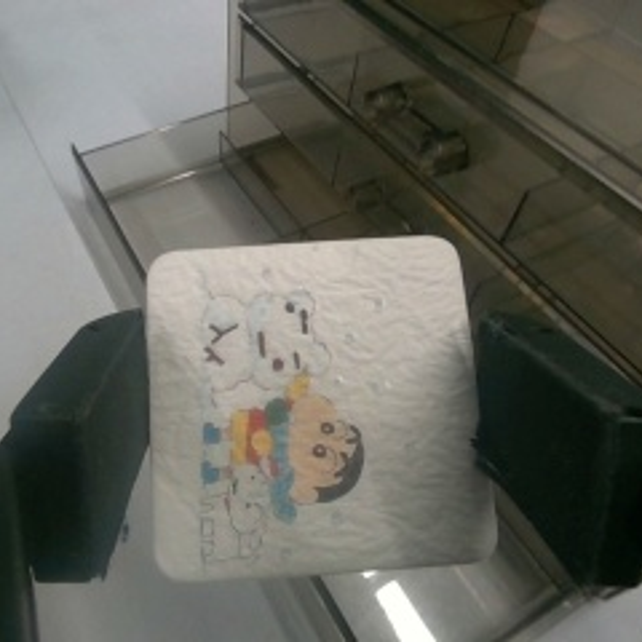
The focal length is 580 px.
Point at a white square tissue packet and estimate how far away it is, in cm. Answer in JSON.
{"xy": [319, 480], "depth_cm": 8.5}
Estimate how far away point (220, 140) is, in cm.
27.1
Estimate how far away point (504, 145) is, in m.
0.139
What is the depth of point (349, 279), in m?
0.090
